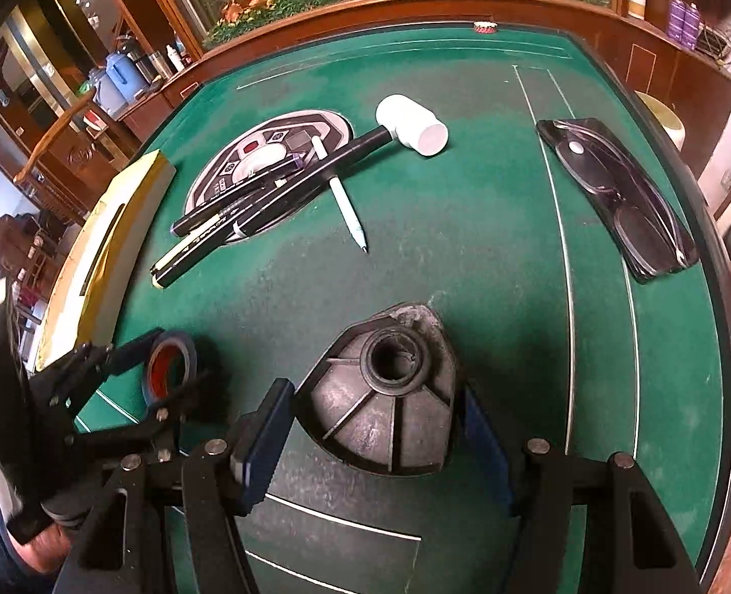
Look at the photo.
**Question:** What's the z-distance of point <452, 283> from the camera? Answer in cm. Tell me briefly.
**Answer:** Around 17.5 cm.

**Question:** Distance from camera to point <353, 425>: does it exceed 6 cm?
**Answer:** Yes.

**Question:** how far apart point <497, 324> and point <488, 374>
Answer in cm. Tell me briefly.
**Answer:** About 2.8 cm.

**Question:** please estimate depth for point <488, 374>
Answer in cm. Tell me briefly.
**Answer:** Its depth is about 14.7 cm.

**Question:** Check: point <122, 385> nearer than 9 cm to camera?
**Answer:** No.

